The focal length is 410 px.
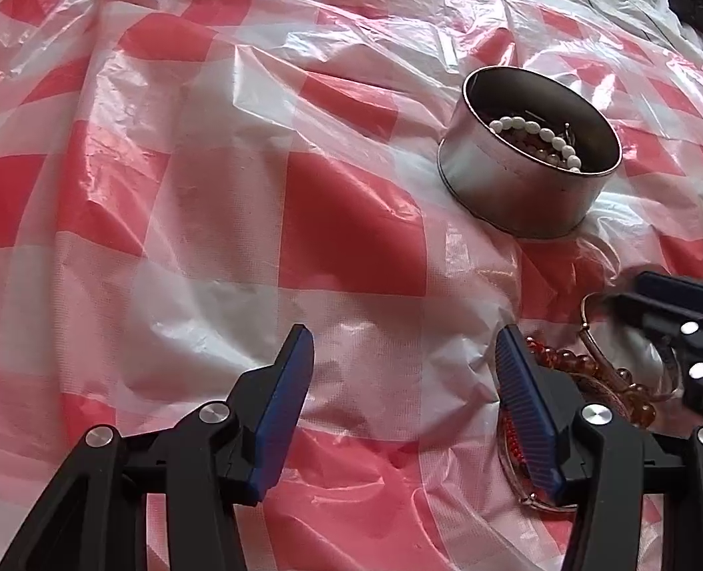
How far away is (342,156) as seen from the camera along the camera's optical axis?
0.169 metres

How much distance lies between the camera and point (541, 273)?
0.178m

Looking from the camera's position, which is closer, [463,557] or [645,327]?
[463,557]

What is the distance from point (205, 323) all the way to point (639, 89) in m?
0.400

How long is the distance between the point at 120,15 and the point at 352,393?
25.5 cm

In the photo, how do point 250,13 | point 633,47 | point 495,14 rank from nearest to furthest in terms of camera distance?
point 250,13
point 495,14
point 633,47

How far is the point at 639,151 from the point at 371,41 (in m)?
0.210

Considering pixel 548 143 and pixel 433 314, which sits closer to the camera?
pixel 433 314

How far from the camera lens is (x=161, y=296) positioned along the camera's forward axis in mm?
140

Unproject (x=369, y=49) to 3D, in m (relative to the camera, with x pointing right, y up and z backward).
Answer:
(0.009, 0.155, -0.240)

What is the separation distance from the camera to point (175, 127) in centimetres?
16.5

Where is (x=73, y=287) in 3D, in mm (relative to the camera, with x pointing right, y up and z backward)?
(-99, -4, -122)

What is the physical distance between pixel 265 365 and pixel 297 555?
6.6 centimetres

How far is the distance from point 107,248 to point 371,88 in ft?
0.572

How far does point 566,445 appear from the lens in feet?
0.235

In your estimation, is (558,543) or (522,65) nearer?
(558,543)

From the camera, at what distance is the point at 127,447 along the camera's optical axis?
0.079 m

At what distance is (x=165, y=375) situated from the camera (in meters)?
0.131

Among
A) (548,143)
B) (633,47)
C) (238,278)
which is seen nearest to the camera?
(238,278)

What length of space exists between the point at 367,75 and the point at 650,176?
0.205 metres

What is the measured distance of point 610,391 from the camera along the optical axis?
6.08 inches

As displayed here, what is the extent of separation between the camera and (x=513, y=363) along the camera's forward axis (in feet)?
0.338

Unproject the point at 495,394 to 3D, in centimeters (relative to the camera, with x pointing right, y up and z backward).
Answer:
(5.3, -4.2, -14.4)
